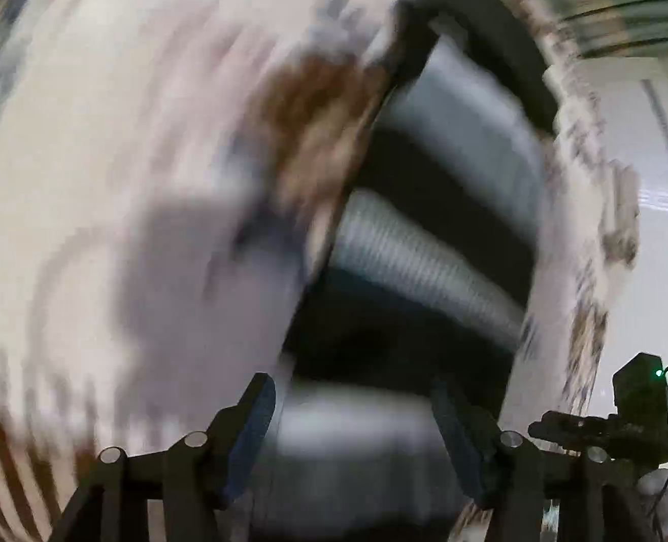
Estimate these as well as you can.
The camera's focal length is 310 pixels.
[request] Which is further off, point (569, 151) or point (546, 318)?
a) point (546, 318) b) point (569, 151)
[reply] b) point (569, 151)
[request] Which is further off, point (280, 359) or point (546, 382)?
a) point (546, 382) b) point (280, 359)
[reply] a) point (546, 382)
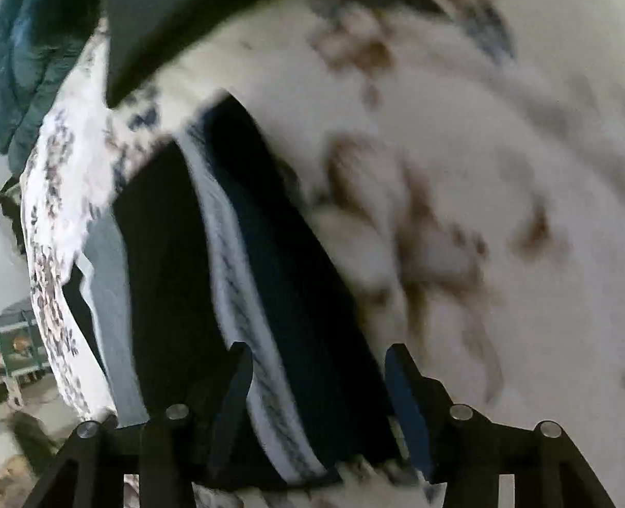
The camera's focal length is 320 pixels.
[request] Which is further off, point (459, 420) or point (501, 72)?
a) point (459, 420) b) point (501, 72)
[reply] b) point (501, 72)
